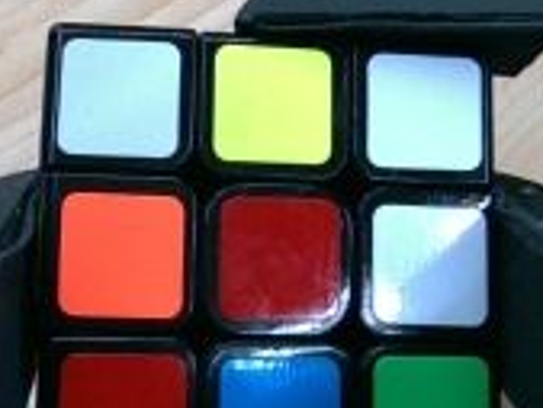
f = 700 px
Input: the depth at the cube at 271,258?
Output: around 3.5 inches
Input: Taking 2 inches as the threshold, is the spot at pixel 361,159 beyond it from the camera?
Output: yes
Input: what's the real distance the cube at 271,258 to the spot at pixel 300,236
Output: around 0.2 inches
